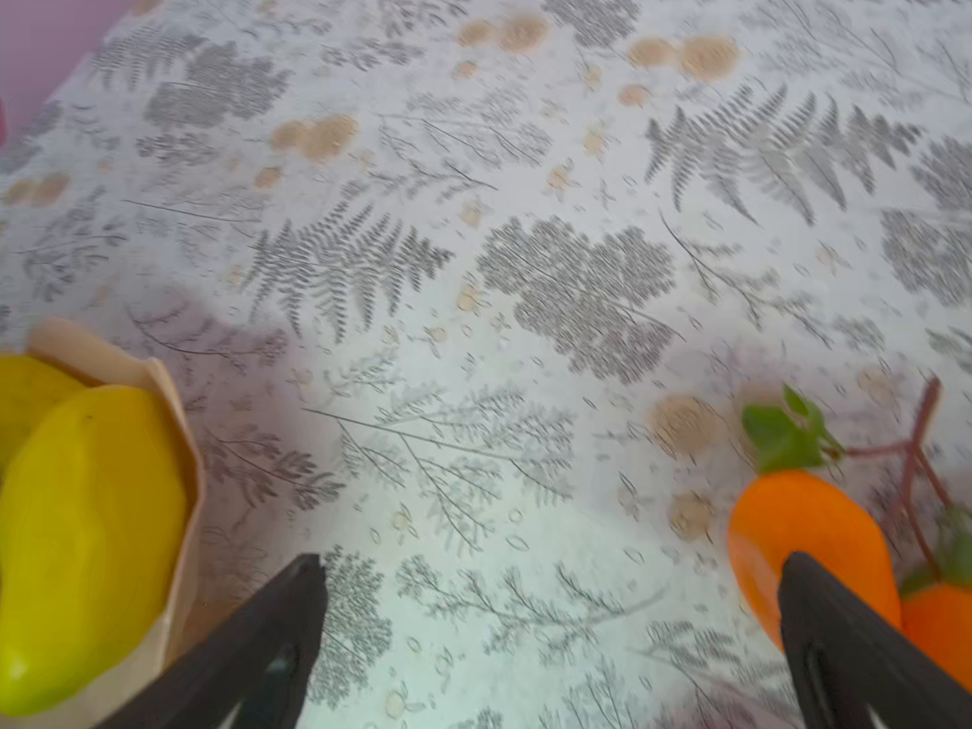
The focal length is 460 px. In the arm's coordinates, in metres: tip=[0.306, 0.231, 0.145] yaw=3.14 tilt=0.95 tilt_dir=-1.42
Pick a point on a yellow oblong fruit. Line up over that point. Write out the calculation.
Yellow oblong fruit: at (6, 390)
Spot straight below the gripper: (609, 572)
Offset right in the image ≈ -0.291 m
Offset up in the image ≈ 0.079 m
Image right, in the arm's axes = (cos(yaw), sin(yaw)) = (cos(3.14), sin(3.14)) = (-1.000, 0.002)
Image up, in the arm's axes = (-sin(yaw), cos(yaw)) = (-0.002, -1.000)
Move = offset right × image right + offset up × image up = -0.291 × (-1.000, 0.002) + 0.079 × (-0.002, -1.000) = (0.291, -0.080) m
Goal = tip + move = (0.306, 0.231) + (0.291, -0.080) = (0.597, 0.151) m
Distance to move = √(0.291² + (-0.080)²) = 0.302 m
Lined up already (within 0.02 m)? 0.302 ≥ 0.02, so no
